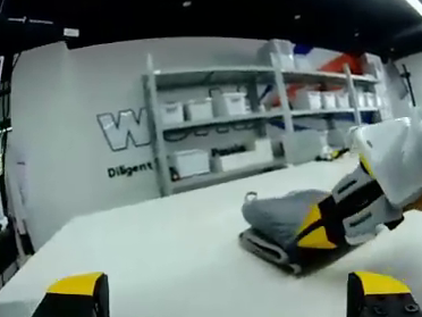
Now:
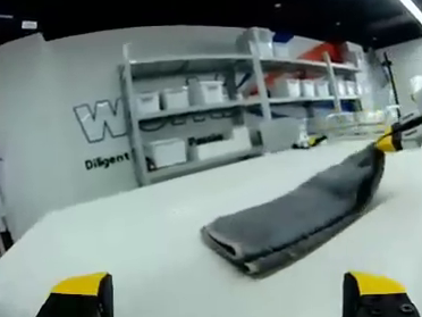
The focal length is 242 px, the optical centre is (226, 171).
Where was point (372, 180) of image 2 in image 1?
moved
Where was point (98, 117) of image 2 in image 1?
[121, 126]
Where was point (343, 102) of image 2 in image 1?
[362, 114]
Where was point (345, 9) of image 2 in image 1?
[363, 20]
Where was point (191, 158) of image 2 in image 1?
[214, 169]
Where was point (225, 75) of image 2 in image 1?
[247, 87]
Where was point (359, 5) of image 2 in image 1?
[376, 15]
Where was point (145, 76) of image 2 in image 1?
[169, 87]
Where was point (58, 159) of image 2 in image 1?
[81, 166]
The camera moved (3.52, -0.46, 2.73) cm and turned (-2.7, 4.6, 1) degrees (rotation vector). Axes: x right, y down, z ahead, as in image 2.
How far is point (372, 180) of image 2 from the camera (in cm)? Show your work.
Same point in image 1: it moved, so can't triangulate
Depth by eye ≈ 37.0 cm
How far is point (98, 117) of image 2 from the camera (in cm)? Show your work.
Same point in image 1: (121, 126)
Lens distortion: too large to triangulate
Depth by eye ≈ 241.9 cm
